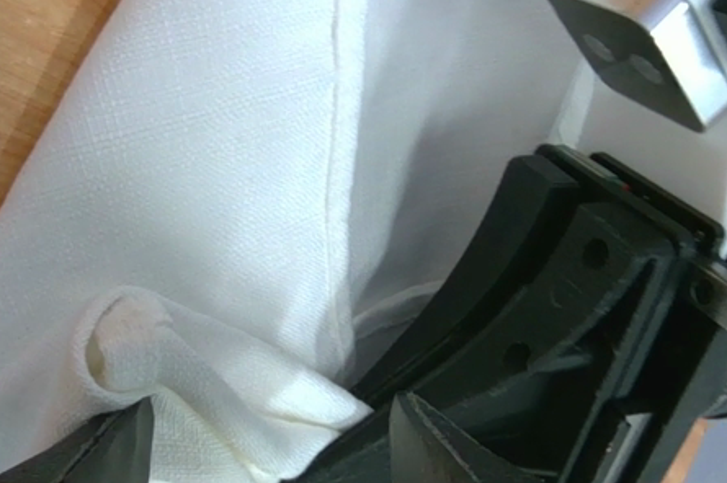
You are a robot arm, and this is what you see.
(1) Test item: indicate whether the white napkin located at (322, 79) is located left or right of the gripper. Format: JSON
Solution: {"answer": "right"}
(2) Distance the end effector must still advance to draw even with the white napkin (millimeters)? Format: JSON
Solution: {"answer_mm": 77}
